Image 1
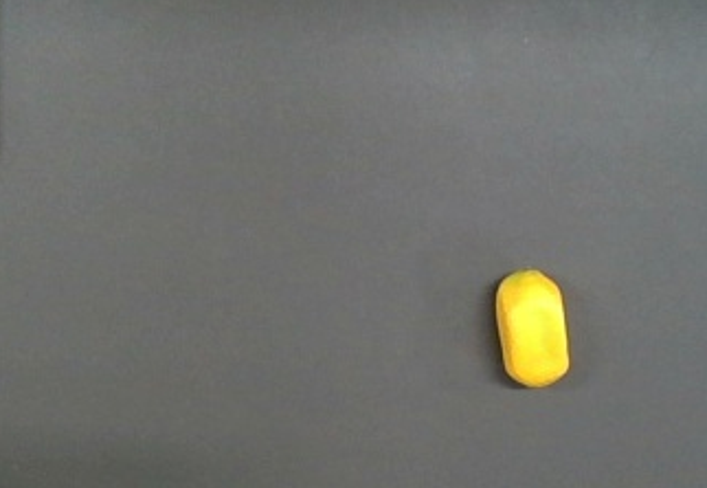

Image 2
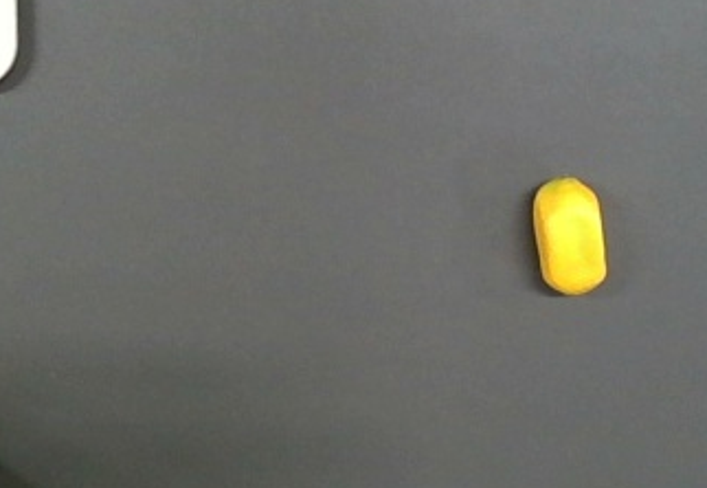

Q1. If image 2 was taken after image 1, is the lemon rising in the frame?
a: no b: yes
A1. b

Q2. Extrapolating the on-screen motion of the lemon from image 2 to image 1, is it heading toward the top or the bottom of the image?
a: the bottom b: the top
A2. a

